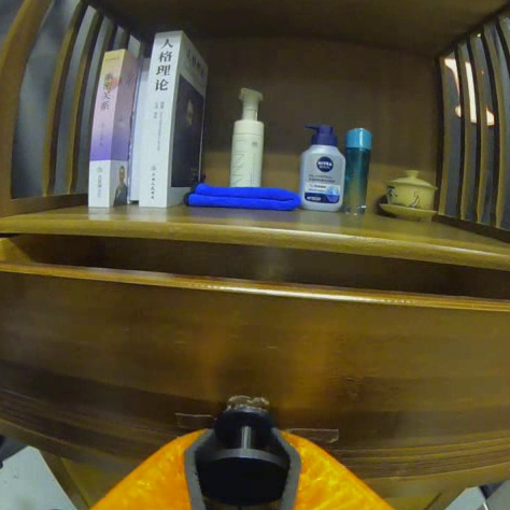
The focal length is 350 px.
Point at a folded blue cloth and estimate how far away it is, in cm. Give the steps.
Location: (243, 197)
Endpoints: (188, 194), (302, 199)
Size in the image = √((302 − 188)² + (199 − 194)²) = 114 px
Actual size ≈ 13.8 cm
Depth = focal length × actual size / size in the image = 350 × 13.8 / 114 = 42.4 cm
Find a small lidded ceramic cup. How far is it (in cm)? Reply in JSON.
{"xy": [409, 192], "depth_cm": 44.6}
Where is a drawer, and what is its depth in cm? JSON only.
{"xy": [265, 357], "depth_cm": 14.9}
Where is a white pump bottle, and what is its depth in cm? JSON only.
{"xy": [246, 140], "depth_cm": 43.8}
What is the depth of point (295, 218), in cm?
33.2
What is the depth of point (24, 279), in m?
0.143
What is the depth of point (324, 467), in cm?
11.0
